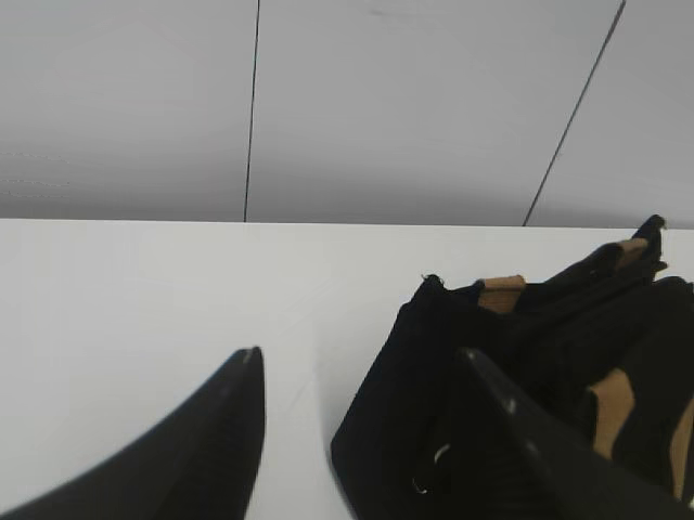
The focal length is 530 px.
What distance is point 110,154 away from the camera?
2.034 feet

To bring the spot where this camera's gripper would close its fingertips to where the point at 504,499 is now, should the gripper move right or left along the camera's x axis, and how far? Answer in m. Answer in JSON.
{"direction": "right", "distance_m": 0.022}

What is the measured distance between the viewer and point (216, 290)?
547 millimetres

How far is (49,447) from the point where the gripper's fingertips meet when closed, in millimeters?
371

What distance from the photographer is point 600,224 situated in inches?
30.18

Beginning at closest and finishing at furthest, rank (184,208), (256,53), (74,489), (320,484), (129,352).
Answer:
1. (74,489)
2. (320,484)
3. (129,352)
4. (256,53)
5. (184,208)

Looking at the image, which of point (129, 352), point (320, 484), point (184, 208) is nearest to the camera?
point (320, 484)

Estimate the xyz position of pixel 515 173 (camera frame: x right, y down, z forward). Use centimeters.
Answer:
(21.7, -9.2, 70.0)

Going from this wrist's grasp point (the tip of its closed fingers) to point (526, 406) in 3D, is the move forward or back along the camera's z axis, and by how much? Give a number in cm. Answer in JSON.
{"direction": "back", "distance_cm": 2.8}

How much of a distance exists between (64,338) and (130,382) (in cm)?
8.3

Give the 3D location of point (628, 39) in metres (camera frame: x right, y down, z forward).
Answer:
(0.315, -0.232, 0.608)

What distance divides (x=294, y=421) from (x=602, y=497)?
0.391 meters

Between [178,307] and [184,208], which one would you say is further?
[184,208]

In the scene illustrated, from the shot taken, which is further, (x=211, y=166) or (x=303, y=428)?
(x=211, y=166)

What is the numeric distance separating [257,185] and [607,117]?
0.443m

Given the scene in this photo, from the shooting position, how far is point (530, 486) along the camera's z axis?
0.074 m

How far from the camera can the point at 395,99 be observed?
2.038 feet

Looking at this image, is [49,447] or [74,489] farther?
[49,447]

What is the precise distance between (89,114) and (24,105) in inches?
2.55

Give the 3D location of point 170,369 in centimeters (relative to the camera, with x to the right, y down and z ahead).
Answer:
(-15.5, 10.9, 46.1)

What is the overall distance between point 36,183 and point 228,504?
0.656 m

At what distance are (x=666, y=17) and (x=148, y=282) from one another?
0.633 m

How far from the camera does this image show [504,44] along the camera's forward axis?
0.597 meters

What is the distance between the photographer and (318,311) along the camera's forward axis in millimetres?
538

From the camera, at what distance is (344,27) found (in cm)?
56.8

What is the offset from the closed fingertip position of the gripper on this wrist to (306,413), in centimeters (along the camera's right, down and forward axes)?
(-3.8, 10.8, 32.1)

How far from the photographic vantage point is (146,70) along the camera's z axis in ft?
1.868
